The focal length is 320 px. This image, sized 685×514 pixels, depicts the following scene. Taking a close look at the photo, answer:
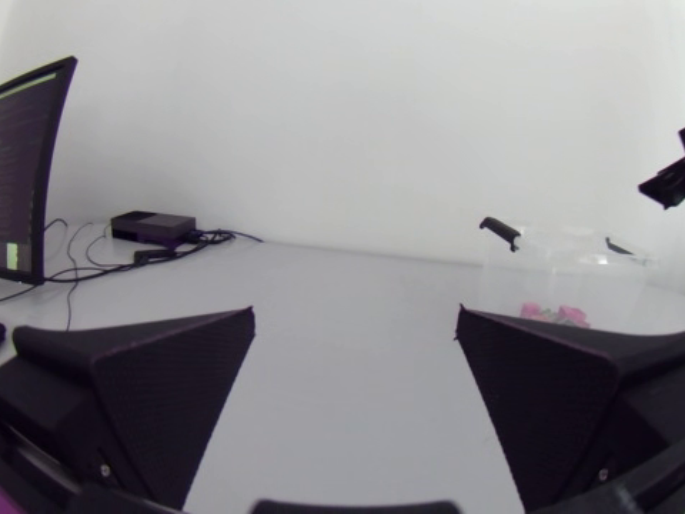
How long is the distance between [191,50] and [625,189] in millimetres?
1310

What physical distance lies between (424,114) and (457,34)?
230mm

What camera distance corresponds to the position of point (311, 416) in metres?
0.308

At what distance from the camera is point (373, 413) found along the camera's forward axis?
12.46 inches

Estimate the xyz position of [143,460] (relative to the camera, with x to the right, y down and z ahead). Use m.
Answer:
(-0.042, 0.043, 0.048)

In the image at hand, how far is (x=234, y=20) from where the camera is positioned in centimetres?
66.0

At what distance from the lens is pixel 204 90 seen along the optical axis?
28.91 inches

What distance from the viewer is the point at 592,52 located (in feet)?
1.791

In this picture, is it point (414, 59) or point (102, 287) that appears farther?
point (414, 59)

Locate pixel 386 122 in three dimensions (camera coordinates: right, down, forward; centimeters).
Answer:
(10.1, -31.6, 70.9)

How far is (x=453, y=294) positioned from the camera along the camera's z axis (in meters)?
0.616

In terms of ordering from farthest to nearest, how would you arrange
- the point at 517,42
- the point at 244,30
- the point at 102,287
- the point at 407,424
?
the point at 244,30 → the point at 517,42 → the point at 102,287 → the point at 407,424

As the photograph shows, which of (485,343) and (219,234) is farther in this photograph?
(219,234)

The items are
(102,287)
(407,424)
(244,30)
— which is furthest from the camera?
(244,30)

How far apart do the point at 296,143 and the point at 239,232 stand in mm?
286

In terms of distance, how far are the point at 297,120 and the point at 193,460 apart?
2.542 feet

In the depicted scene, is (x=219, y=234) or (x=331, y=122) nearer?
(x=331, y=122)

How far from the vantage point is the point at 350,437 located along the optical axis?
283mm

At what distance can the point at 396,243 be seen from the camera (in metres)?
0.803

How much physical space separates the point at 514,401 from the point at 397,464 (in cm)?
24.0

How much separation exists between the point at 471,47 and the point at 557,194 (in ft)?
1.434

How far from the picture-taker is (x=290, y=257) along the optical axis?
0.747m

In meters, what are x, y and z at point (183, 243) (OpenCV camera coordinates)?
(-0.412, -0.029, 0.767)
